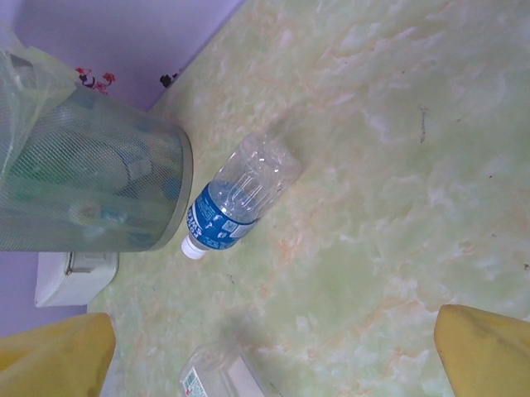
<question>Is the blue-labelled bottle over 1.2 inches wide?</question>
<answer>Yes</answer>
<question>On screen, must the white label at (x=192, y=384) move down or up to reach the blue-labelled bottle?</question>
<answer>Up</answer>
